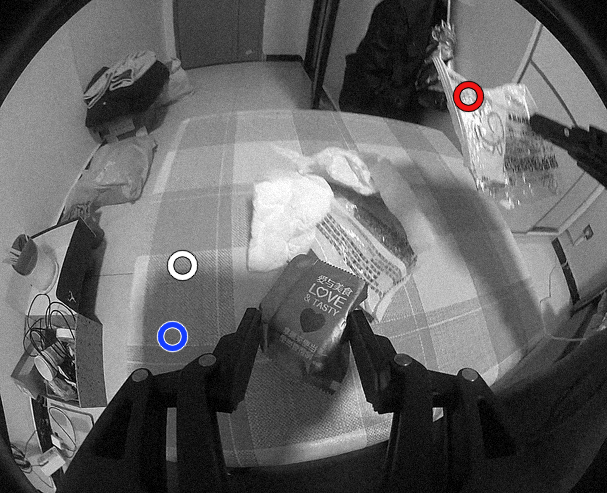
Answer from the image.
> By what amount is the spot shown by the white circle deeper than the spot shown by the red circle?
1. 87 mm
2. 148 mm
1. 87 mm
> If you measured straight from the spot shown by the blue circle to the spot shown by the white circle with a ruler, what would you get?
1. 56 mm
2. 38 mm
1. 56 mm
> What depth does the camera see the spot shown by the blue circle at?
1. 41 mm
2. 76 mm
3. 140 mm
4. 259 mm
3. 140 mm
